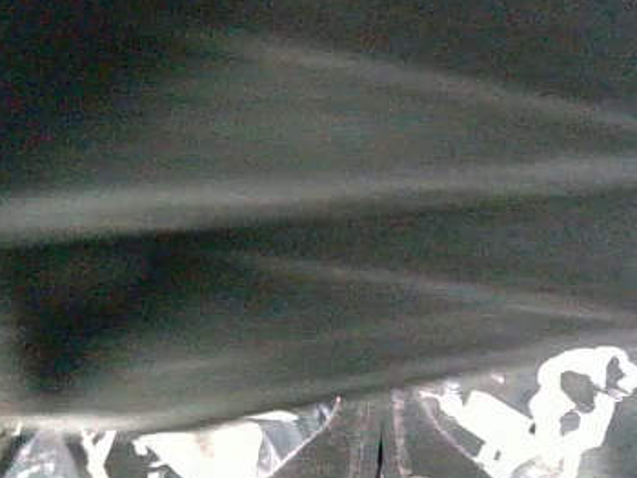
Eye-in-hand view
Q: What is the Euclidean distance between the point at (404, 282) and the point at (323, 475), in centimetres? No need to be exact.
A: Close to 4 centimetres.
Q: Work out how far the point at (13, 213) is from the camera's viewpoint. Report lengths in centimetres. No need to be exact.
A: About 4 centimetres.
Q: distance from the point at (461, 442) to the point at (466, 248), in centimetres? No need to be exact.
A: approx 19 centimetres
